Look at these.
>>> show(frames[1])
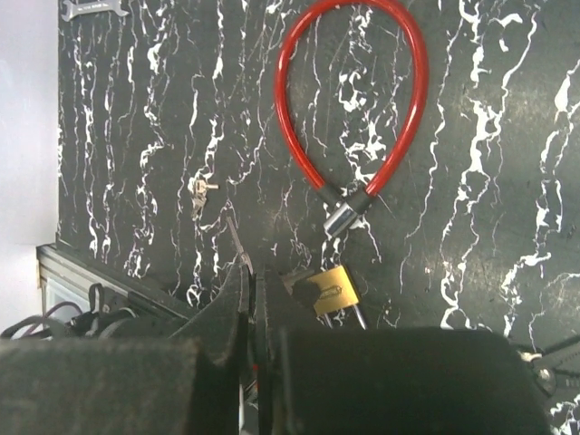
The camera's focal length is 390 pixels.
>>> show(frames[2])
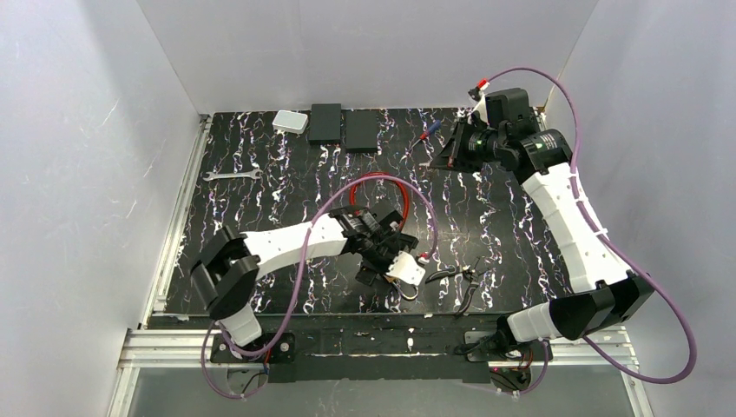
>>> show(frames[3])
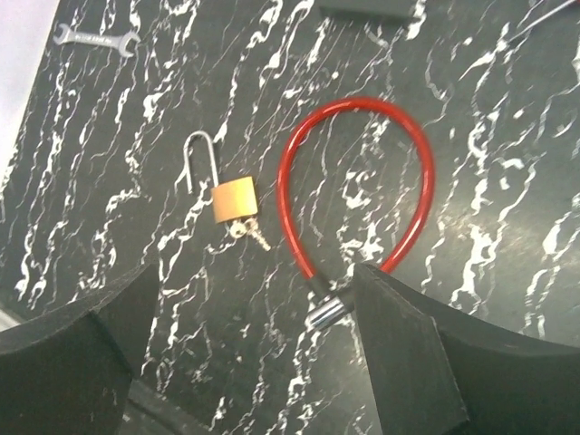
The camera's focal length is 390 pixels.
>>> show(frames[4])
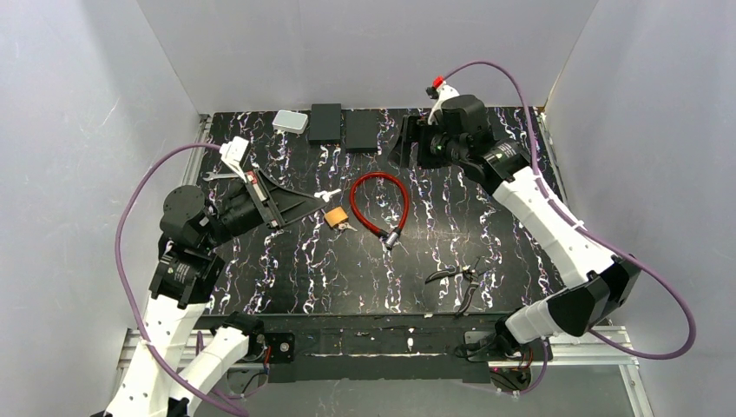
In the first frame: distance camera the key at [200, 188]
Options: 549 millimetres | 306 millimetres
549 millimetres
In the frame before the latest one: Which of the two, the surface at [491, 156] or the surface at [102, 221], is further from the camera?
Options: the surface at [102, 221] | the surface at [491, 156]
the surface at [102, 221]
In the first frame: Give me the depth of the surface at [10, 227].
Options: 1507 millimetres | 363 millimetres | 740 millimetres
740 millimetres
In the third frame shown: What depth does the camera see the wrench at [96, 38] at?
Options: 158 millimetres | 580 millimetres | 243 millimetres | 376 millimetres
580 millimetres
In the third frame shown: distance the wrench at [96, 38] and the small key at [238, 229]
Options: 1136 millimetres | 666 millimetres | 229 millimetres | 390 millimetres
390 millimetres
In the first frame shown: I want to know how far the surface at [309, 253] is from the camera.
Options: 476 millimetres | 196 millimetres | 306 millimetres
476 millimetres
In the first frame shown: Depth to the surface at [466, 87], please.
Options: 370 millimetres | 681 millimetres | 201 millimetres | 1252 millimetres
370 millimetres
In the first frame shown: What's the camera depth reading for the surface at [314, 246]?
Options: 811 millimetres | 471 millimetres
471 millimetres
